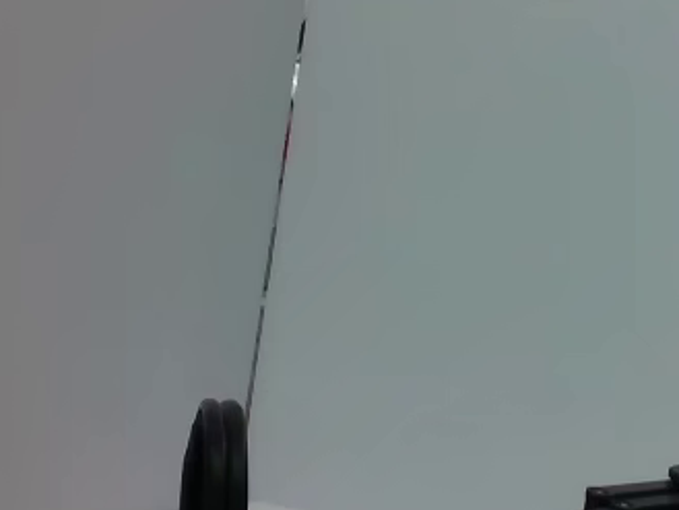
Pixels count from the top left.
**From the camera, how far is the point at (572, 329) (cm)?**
83.3

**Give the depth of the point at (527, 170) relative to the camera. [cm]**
84.2

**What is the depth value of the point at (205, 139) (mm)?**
810

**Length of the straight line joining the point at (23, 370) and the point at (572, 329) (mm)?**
355

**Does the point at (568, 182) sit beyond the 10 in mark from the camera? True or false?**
true

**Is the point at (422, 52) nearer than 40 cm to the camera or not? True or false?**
false

